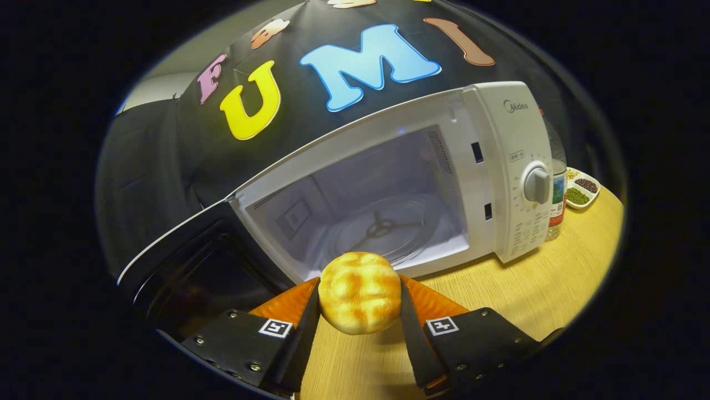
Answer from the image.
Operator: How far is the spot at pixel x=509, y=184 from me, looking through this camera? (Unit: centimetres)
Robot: 11.7
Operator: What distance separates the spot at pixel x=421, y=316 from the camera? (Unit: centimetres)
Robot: 7.7
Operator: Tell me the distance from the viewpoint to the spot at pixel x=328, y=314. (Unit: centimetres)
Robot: 10.0
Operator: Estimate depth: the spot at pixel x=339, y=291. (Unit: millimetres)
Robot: 104
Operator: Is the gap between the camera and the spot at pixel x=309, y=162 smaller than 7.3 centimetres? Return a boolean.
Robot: False
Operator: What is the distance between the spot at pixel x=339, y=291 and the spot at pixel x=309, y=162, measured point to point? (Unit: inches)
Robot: 4.8
